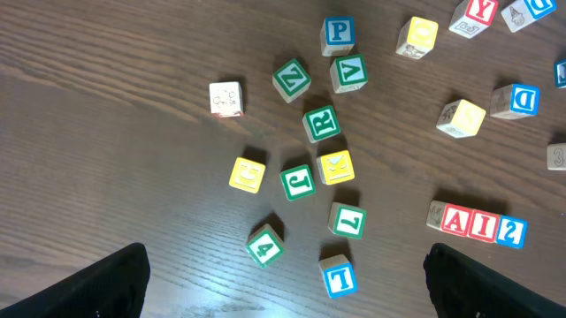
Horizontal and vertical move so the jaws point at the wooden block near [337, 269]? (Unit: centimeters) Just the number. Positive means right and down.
+5.3, +15.6
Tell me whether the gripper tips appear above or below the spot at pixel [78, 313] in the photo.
above
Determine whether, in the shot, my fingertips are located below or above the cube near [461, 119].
below
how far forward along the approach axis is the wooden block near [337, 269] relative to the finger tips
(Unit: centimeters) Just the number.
14.0
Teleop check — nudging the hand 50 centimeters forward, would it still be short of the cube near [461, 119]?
no
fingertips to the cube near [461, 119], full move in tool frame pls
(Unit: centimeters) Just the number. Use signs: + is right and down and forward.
+18.4, +2.2, +21.6
